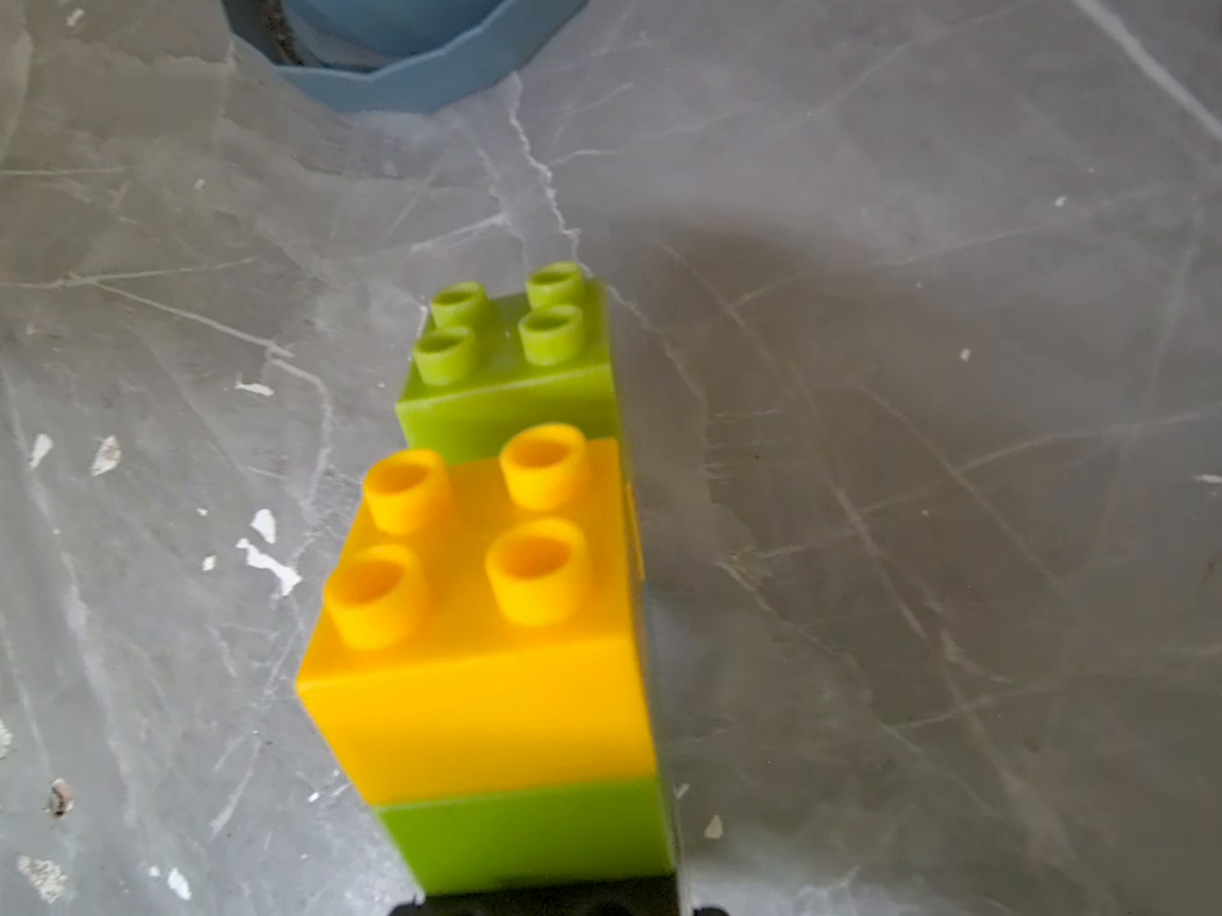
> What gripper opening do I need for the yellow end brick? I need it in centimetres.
3.3
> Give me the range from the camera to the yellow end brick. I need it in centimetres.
6.7
